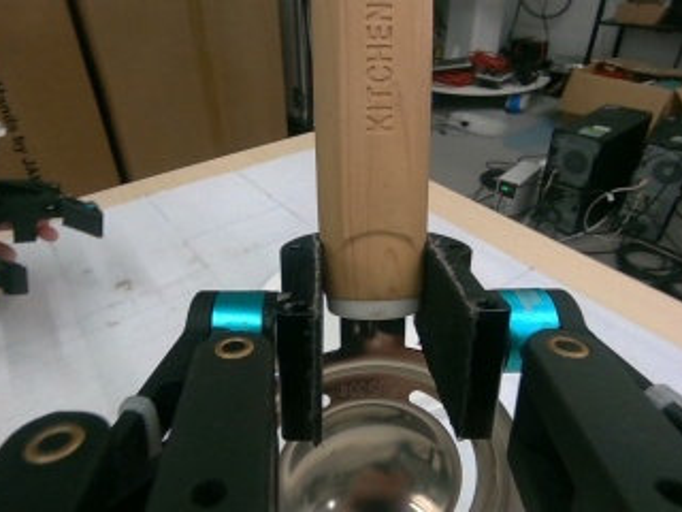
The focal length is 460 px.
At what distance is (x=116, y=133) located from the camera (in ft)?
5.809

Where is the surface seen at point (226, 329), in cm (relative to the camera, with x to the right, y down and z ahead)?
(-2.0, 1.3, 7.8)

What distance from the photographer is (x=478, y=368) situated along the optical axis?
0.079 metres

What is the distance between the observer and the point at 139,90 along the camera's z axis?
1707 mm

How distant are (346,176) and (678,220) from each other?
6.732 ft

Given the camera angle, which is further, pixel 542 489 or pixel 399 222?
pixel 399 222

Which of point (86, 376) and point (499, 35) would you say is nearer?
point (86, 376)

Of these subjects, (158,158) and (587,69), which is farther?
(587,69)

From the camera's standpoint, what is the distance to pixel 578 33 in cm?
301.5

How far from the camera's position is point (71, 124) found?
168.6cm

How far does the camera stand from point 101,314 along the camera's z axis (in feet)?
1.350

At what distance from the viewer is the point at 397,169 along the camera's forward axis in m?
0.099

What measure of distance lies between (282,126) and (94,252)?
178.2 cm

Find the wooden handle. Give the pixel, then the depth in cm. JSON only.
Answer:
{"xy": [374, 137], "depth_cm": 9.7}

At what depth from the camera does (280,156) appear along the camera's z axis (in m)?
0.730

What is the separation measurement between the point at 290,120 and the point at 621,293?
213.4 centimetres

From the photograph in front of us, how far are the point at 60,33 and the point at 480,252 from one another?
5.675ft

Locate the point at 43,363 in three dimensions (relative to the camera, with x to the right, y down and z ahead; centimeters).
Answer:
(-24.2, 8.8, 36.4)
